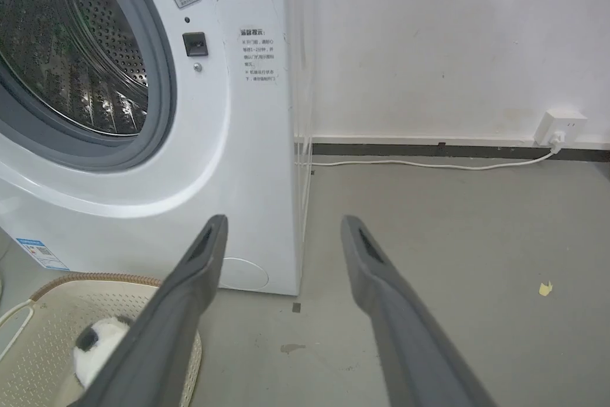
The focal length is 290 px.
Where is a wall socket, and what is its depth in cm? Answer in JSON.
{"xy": [562, 120], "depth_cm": 73.0}
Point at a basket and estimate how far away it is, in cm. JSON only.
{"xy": [23, 389], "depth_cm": 43.5}
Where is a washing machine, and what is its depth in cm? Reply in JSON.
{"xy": [115, 109], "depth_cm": 55.7}
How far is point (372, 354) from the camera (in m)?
0.505
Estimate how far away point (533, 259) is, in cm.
60.8
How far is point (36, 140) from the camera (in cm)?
42.0
